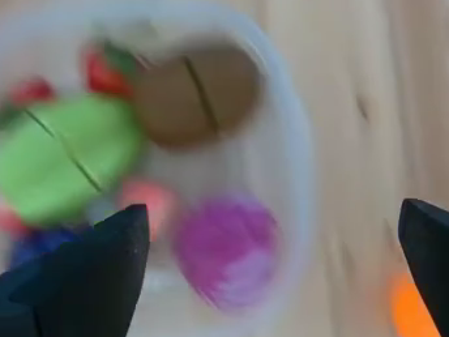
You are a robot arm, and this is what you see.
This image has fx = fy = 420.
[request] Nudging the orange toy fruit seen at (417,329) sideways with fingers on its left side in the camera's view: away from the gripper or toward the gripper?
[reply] Away from the gripper
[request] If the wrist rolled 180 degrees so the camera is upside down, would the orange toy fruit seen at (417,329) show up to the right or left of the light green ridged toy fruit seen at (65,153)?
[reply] Left
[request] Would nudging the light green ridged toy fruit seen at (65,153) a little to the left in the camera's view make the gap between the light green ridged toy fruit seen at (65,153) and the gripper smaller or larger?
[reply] Larger
